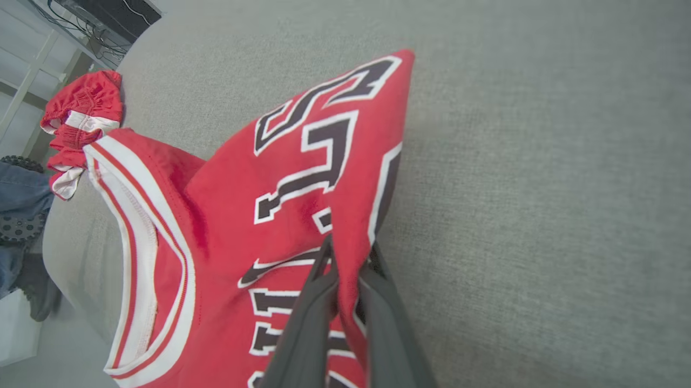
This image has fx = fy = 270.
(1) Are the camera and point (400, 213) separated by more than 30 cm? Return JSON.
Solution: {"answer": false}
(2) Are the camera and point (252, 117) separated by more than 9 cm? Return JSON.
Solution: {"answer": true}
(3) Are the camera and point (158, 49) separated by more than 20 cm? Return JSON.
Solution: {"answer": true}
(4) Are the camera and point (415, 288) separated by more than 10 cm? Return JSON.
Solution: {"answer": true}
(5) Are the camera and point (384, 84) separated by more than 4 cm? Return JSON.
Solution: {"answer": true}
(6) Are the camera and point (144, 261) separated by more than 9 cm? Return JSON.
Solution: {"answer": true}
